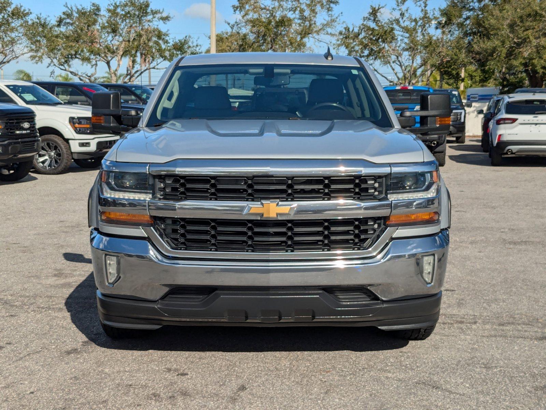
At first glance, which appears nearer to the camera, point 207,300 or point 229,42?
point 207,300

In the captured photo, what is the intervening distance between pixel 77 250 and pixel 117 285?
3.75 metres

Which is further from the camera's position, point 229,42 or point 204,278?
point 229,42

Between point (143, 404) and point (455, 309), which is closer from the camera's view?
point (143, 404)

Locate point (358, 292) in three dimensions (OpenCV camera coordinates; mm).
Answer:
(457, 466, 3994)

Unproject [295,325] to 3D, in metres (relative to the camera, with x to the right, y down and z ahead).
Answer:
(0.12, 0.65, 4.05)

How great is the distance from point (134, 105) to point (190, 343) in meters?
14.4

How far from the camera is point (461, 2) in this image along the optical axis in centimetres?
3747

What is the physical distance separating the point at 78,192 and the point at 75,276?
6.18 meters

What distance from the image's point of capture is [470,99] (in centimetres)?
3844

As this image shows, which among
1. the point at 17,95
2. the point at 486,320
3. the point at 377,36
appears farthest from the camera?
the point at 377,36

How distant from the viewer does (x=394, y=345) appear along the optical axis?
465 centimetres

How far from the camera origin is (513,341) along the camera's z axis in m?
4.71

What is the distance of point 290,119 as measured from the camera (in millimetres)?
5090

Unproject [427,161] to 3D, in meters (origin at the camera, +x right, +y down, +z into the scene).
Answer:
(0.85, -0.24, 4.11)

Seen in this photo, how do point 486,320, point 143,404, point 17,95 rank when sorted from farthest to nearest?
point 17,95, point 486,320, point 143,404

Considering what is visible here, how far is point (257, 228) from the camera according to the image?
3938 millimetres

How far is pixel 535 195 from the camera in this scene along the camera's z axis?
40.6 feet

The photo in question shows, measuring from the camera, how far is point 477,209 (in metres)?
10.7

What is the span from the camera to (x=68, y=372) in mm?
4152

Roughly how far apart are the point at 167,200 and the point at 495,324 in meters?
2.51

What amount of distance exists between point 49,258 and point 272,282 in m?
4.00

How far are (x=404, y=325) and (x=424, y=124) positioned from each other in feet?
6.16
